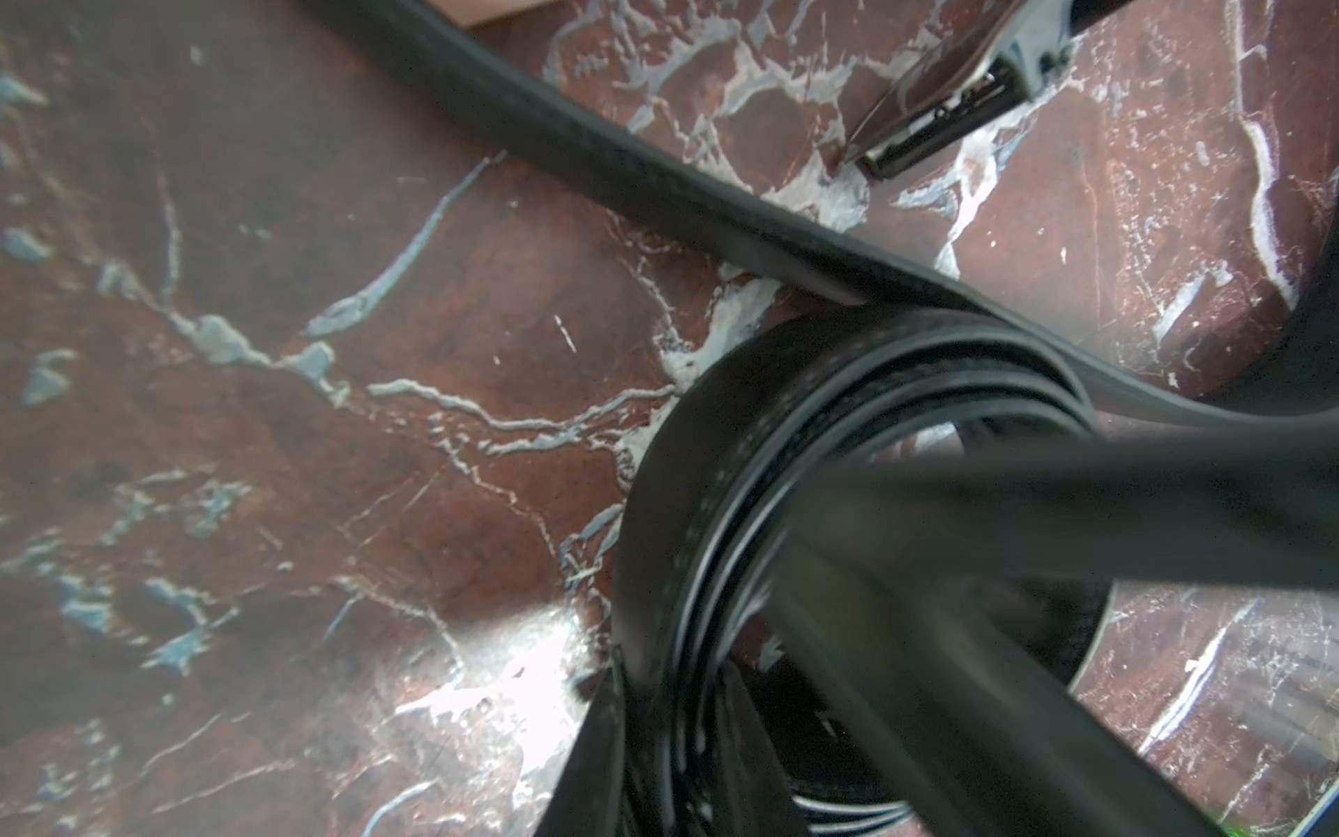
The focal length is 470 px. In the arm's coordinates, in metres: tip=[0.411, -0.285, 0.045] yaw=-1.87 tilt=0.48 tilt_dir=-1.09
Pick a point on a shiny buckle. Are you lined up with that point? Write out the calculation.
Shiny buckle: at (942, 122)
Going straight down, the gripper lands at: (633, 613)
Offset right in the picture ~ 0.063 m
Offset up in the picture ~ 0.107 m
Picture right, in the arm's axes = (cos(yaw), sin(yaw)) = (cos(-1.87), sin(-1.87)) = (-0.295, -0.956)
Picture up, in the arm's axes = (-sin(yaw), cos(yaw)) = (0.956, -0.295)
Move = offset right * picture right + offset up * picture up = 0.063 * (-0.295, -0.956) + 0.107 * (0.956, -0.295) = (0.084, -0.092) m
New position = tip + move = (0.411, -0.285) + (0.084, -0.092) = (0.495, -0.377) m
Length of the move = sqrt(0.084**2 + (-0.092)**2) = 0.125 m
Lined up (within 0.02 m)? 0.125 >= 0.02, so no
